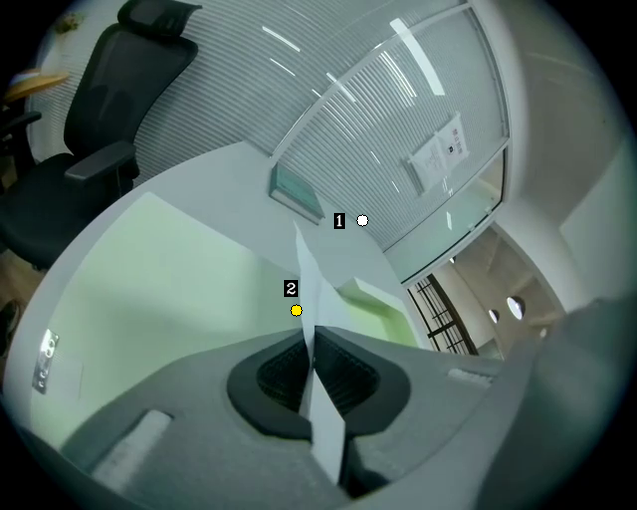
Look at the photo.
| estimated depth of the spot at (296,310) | 18 cm. |
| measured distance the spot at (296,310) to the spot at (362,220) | 90 cm. |
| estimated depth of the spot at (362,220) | 97 cm. |
